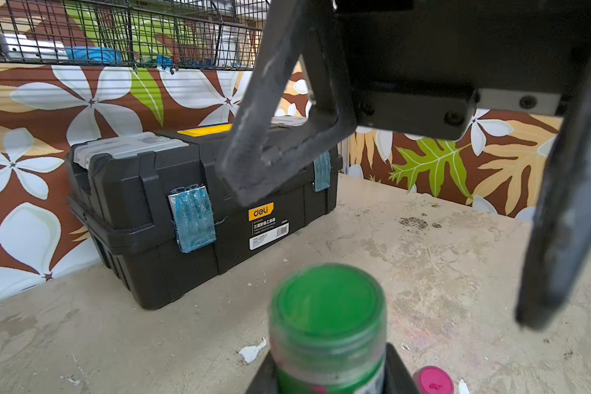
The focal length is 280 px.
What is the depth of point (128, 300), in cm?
37.8
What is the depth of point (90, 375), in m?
0.283
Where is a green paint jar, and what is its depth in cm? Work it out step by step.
Pixel: (327, 318)
Edges: (271, 353), (384, 353)
Span in pixels = 384 - 271 = 113 px
Physical span ≈ 2.8 cm
Depth = focal length × physical span / span in pixels = 280 × 2.8 / 113 = 6.9 cm
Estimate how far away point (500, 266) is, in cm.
44.8
